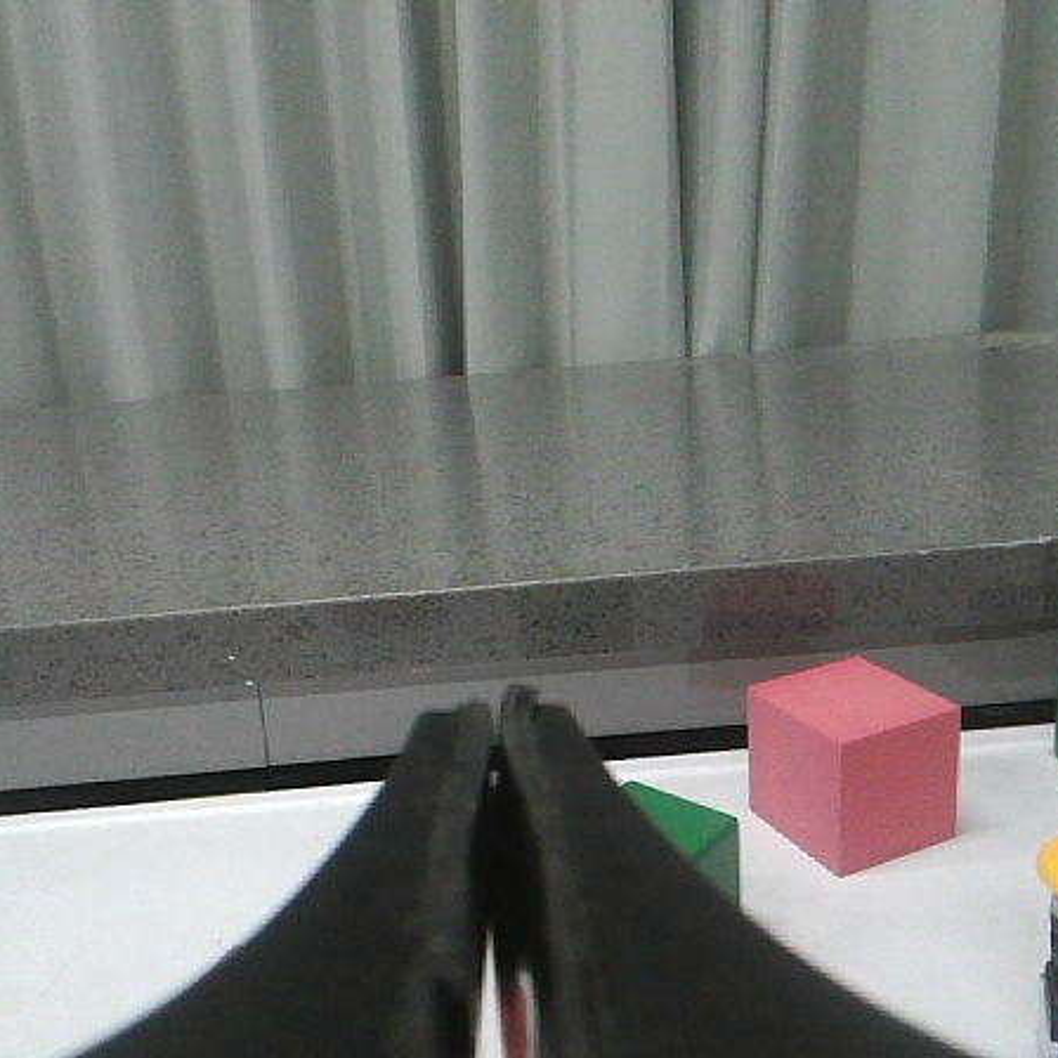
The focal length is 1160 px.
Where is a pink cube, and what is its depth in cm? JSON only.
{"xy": [853, 742], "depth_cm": 45.0}
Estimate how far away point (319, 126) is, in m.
1.131
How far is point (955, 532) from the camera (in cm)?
55.7
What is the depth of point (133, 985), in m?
0.437
